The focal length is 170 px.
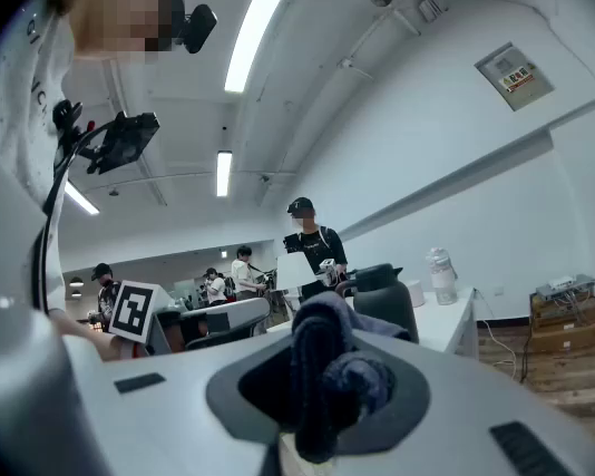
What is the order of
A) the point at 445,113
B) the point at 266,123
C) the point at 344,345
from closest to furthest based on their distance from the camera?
the point at 344,345 → the point at 445,113 → the point at 266,123

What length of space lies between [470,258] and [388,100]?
75.79 inches

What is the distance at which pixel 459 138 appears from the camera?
0.945 meters

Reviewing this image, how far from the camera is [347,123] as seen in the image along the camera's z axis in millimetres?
2095

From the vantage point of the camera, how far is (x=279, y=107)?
2.223 meters

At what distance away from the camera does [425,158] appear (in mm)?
1280

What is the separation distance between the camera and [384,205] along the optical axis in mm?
1788

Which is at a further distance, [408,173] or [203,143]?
[203,143]

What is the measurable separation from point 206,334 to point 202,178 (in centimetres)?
404.5

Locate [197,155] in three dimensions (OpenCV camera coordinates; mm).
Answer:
(-1908, -1551, 2838)

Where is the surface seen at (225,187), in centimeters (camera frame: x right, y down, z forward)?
(-139.9, -96.8, 312.7)

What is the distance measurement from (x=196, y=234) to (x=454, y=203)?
4.828 metres

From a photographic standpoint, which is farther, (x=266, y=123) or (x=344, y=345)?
(x=266, y=123)

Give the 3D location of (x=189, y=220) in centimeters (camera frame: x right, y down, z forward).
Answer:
(-267.9, -45.5, 389.2)

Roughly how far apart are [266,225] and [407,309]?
178.54 inches

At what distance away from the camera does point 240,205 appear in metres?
4.417

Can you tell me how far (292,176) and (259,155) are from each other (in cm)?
90.0

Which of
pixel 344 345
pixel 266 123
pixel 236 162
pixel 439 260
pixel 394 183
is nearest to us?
pixel 344 345

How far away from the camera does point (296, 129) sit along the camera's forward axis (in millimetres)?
2479

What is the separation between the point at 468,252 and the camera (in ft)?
3.553

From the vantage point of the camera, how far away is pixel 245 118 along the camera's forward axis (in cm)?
224.4

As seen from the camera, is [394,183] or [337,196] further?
[337,196]

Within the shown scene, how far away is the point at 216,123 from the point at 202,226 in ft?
8.214
